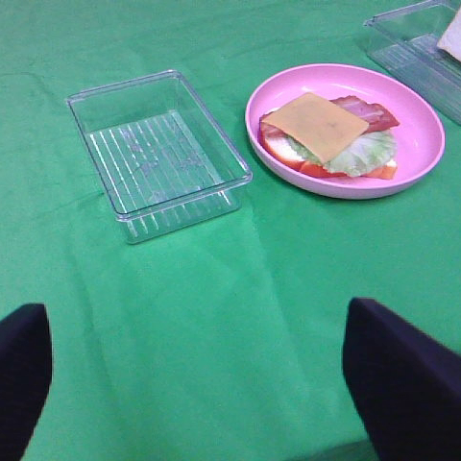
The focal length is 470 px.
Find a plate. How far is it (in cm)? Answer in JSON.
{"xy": [419, 134], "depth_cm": 53.0}
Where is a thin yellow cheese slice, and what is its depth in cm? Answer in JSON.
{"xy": [314, 120], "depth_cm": 51.0}
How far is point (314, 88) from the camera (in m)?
0.584
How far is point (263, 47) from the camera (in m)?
0.670
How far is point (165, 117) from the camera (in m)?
0.567
